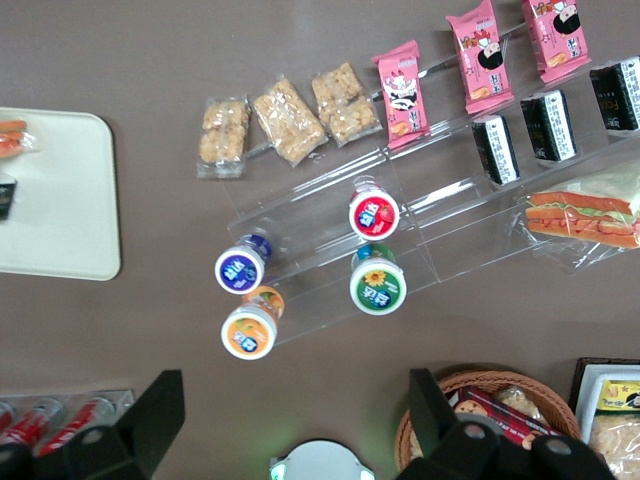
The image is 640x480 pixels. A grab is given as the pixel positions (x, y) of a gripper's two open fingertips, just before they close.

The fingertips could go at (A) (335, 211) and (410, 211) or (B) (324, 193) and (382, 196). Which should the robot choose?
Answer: A

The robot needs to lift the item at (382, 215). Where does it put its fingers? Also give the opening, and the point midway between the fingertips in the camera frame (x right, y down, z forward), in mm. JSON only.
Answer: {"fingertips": [[337, 219], [409, 209]], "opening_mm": 84, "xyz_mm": [57, -31, 453]}

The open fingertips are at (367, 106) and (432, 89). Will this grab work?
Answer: Yes

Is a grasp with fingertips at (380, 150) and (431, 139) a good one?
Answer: No

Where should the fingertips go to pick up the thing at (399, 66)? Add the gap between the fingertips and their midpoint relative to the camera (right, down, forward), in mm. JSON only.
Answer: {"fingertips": [[375, 106], [425, 94]], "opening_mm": 68, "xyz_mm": [102, -188, 517]}

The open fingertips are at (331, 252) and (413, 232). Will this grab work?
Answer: No

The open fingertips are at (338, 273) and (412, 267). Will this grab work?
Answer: Yes

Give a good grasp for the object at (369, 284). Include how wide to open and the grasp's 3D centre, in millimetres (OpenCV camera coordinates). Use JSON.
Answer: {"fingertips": [[341, 285], [411, 272]], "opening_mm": 75, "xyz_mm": [54, 40, 406]}

